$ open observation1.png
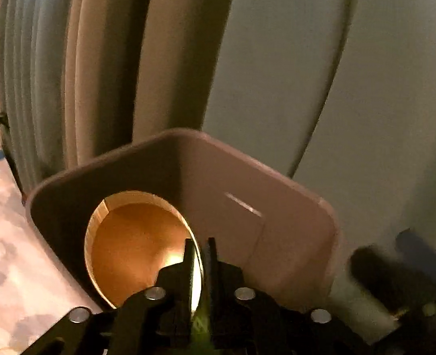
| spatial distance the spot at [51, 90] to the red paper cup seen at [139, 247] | 412 millimeters. |
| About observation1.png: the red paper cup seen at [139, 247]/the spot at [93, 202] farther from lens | The spot at [93, 202]. |
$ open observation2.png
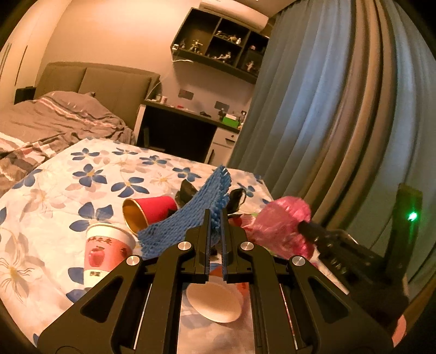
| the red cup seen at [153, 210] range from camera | 250 millimeters. |
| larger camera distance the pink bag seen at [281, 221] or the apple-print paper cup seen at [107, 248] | The pink bag. |
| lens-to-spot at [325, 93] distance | 606 millimeters. |
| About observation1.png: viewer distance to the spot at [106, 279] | 123 millimeters. |
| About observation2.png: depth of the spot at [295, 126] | 812 millimeters. |
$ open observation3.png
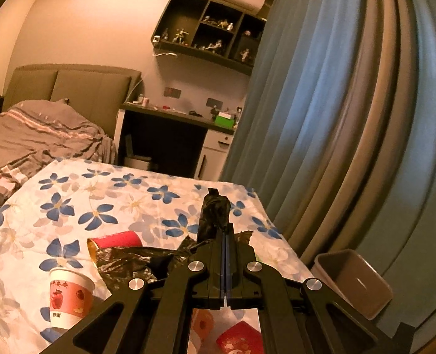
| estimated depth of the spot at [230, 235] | 106 millimeters. |
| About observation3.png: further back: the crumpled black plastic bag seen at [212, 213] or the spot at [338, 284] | The spot at [338, 284]. |
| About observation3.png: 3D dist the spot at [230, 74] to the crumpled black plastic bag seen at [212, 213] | 2076 millimeters. |
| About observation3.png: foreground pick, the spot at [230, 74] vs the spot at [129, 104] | The spot at [129, 104]. |
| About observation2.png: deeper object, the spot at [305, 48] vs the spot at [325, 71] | The spot at [305, 48]. |
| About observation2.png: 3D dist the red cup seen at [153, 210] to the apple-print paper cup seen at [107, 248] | 113 millimeters. |
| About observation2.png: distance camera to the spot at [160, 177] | 481 millimeters. |
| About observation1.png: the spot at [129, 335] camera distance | 56 millimeters. |
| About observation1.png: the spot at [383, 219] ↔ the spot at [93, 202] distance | 307 millimeters. |
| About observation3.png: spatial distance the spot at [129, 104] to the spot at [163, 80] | 621 millimeters. |
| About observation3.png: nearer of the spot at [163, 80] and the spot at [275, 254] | The spot at [275, 254]. |
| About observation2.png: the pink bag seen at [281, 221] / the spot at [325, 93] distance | 745 millimeters. |
